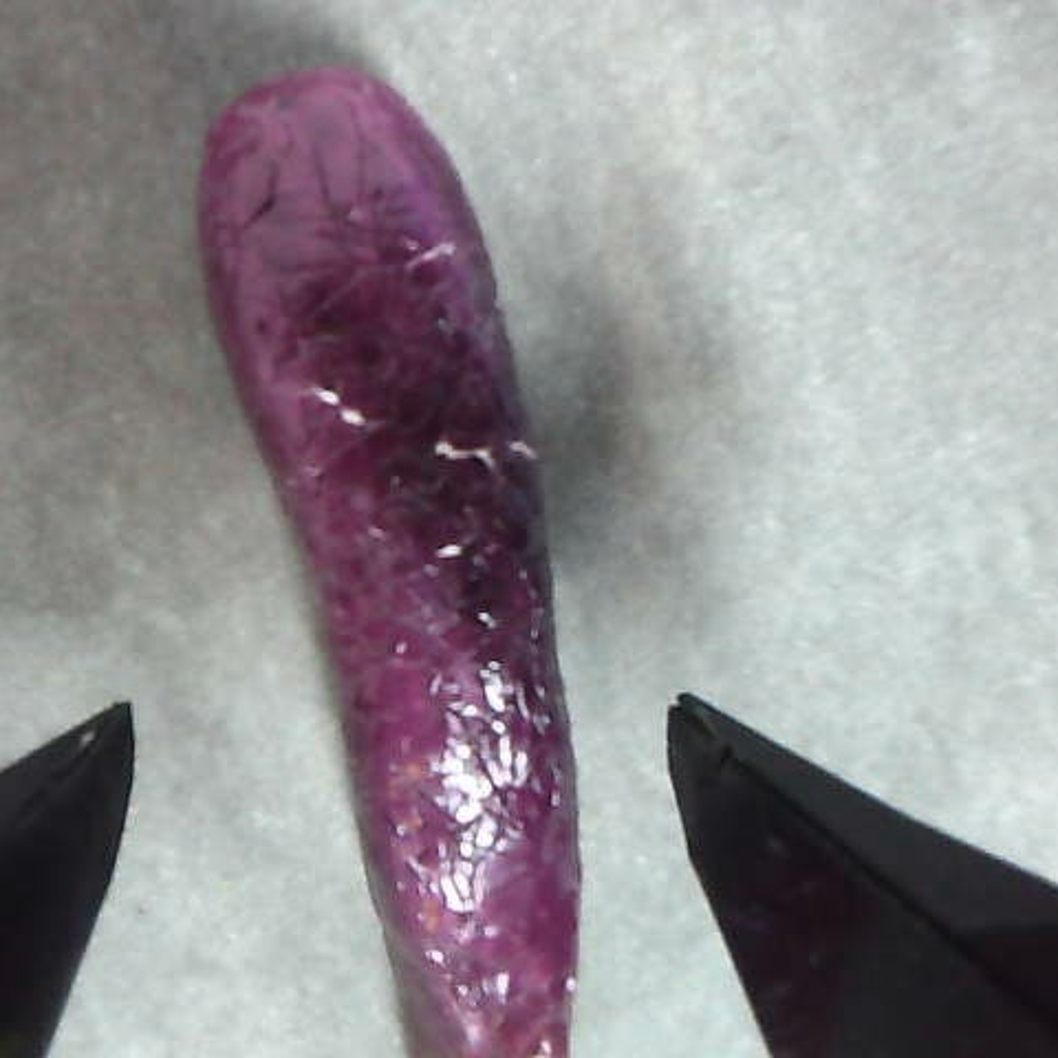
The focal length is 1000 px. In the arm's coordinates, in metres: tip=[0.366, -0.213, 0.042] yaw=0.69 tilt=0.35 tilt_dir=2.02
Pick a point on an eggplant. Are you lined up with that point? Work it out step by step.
Eggplant: at (422, 594)
Spot straight below the gripper: (401, 732)
Gap right in the image: about 0.002 m
Gap up in the image: about 0.019 m
Image right, in the arm's axes = (cos(yaw), sin(yaw)) = (cos(0.69), sin(0.69)) = (0.771, 0.637)
Image up, in the arm's axes = (-sin(yaw), cos(yaw)) = (-0.637, 0.771)
Move = gap right * image right + gap up * image up = 0.002 * (0.771, 0.637) + 0.019 * (-0.637, 0.771) = (-0.011, 0.016) m
Goal = tip + move = (0.366, -0.213) + (-0.011, 0.016) = (0.355, -0.197) m
Length of the move = sqrt((-0.011)^2 + 0.016^2) = 0.019 m
Lined up (within 0.02 m)? 0.019 < 0.02, so yes
